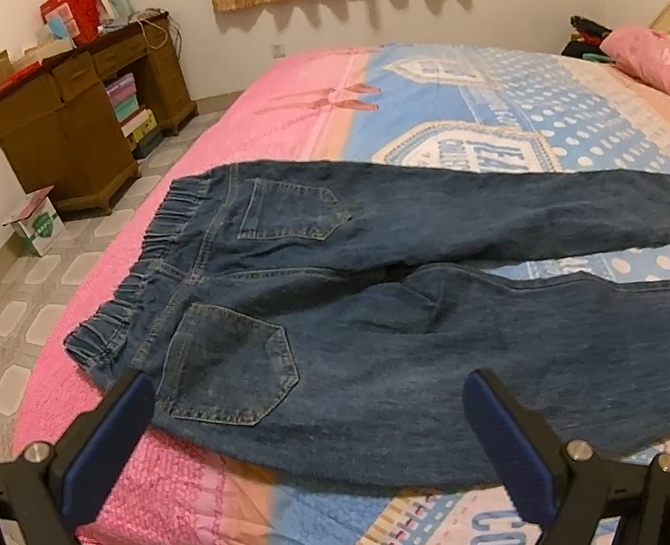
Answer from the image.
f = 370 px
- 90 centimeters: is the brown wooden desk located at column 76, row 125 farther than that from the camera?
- Yes
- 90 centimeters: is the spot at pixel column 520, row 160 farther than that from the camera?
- No
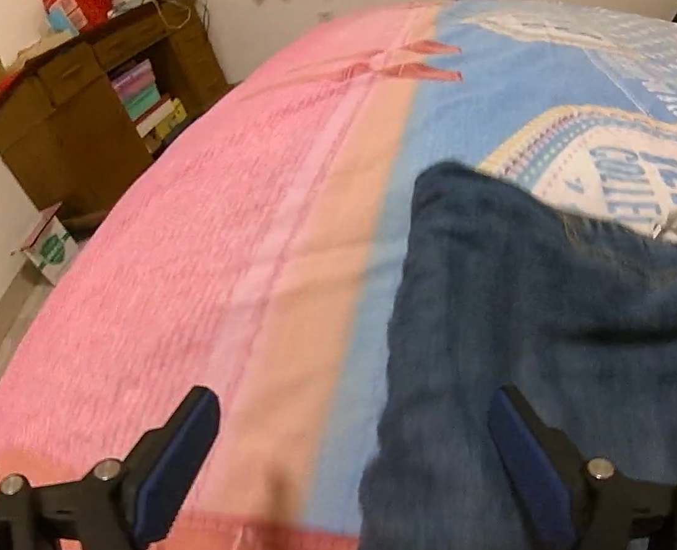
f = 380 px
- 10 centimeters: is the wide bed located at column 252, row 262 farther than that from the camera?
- Yes
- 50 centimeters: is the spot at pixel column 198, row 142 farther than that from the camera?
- No
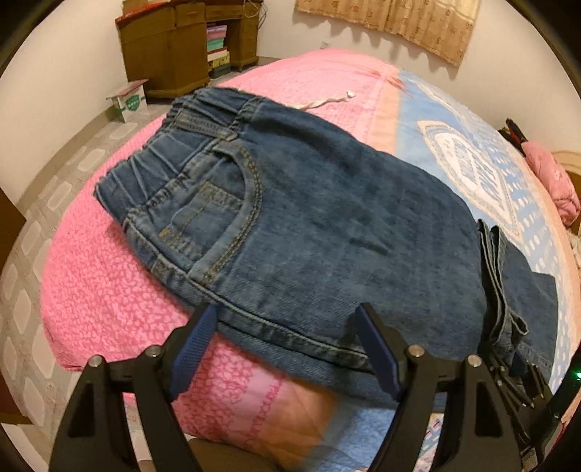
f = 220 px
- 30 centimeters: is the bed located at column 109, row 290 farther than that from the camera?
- No
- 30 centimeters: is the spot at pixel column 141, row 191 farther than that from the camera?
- No
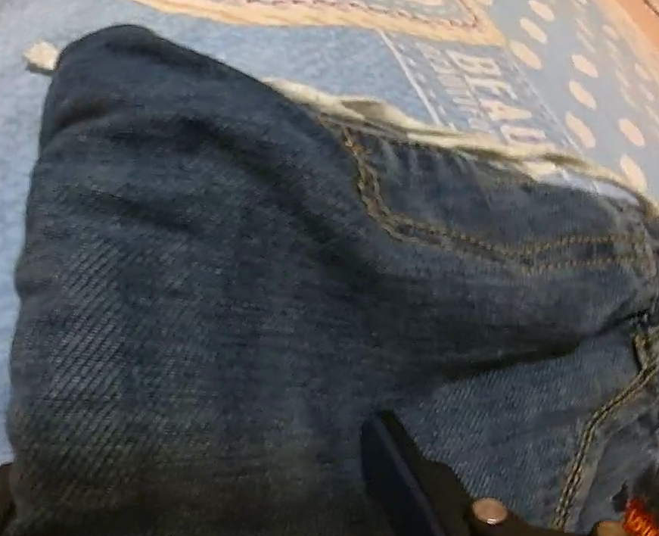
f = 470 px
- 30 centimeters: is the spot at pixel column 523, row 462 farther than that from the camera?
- No
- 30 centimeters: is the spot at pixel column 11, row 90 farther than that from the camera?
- No
